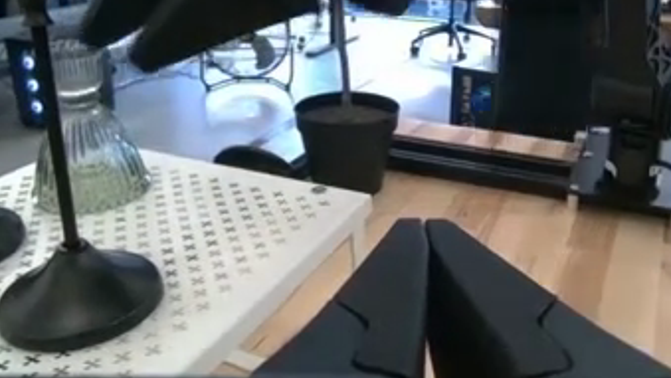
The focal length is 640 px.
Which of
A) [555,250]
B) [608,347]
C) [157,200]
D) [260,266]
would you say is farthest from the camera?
[555,250]

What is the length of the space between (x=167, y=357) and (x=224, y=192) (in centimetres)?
15.6

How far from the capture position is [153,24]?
0.27m

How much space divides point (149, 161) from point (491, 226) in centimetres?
40.1

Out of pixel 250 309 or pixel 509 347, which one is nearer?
pixel 509 347

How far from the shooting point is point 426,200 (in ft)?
2.55

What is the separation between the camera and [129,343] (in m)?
0.28

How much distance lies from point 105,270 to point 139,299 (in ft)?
0.07

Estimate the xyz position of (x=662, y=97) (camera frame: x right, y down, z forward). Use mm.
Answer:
(350, -97, 663)

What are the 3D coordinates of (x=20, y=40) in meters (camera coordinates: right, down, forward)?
(-1.702, -0.808, 3.495)

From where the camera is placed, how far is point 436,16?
481.5cm

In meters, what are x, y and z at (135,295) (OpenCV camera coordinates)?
(-0.088, 0.047, 0.292)

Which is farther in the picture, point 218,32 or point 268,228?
point 268,228

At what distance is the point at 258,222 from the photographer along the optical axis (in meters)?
0.38

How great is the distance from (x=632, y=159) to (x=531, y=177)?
0.426ft

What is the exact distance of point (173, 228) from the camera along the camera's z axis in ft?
1.22

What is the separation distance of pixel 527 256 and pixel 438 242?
588 millimetres

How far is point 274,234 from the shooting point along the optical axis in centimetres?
36.3

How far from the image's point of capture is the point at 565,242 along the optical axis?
674 millimetres

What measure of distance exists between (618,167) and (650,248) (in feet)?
0.34

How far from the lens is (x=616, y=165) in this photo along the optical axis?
71.7 cm

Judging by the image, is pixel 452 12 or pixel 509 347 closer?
pixel 509 347

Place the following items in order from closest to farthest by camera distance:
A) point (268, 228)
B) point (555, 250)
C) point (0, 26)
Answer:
point (268, 228) < point (555, 250) < point (0, 26)
